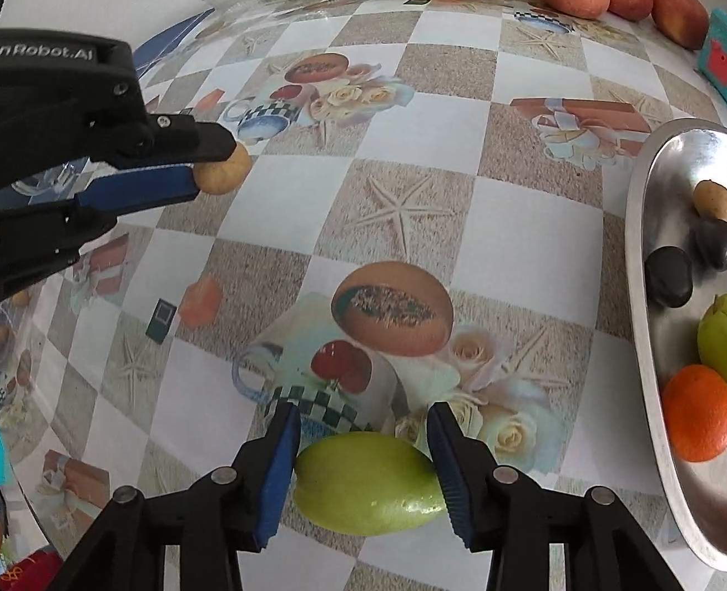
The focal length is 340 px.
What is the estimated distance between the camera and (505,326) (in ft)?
0.43

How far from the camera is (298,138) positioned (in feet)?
0.64

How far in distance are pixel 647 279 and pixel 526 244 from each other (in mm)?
59

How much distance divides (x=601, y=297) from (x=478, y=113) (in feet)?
0.40

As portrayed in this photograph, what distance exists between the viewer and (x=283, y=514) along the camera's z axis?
0.12 metres

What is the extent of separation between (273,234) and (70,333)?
21.1 cm

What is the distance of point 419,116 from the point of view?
0.18 metres

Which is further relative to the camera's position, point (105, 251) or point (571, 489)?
point (105, 251)

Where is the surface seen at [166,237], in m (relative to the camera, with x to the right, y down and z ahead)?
(-0.131, -0.041, 0.199)

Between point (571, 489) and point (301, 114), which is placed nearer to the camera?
point (571, 489)

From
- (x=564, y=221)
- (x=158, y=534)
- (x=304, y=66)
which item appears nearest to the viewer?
(x=158, y=534)

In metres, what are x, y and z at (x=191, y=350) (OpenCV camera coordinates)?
(-0.092, 0.028, 0.163)

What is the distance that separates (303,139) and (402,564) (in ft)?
0.76

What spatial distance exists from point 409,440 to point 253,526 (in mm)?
78

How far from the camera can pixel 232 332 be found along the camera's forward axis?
160 mm

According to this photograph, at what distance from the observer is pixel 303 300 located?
15.6 cm

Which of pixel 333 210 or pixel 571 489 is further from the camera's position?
pixel 333 210

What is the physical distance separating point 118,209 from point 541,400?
0.601 feet

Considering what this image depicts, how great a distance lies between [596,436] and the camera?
0.10 m

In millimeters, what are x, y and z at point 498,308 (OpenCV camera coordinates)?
(56, 5, 133)

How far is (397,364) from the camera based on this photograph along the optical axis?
0.14 metres

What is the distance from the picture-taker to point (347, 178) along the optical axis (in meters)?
0.17

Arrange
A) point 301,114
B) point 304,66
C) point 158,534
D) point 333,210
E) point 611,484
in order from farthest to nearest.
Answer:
point 304,66 > point 301,114 > point 333,210 > point 611,484 > point 158,534
